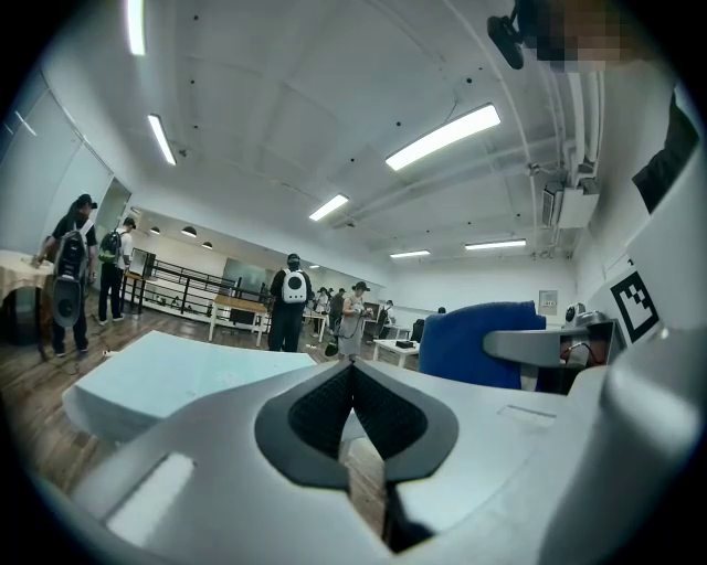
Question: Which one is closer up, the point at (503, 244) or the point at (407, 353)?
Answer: The point at (407, 353)

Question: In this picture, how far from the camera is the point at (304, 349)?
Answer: 3.48 m

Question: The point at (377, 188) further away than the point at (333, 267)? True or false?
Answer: False

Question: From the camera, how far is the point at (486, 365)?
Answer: 0.11 m

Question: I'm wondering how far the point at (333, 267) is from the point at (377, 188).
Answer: 2.71 m

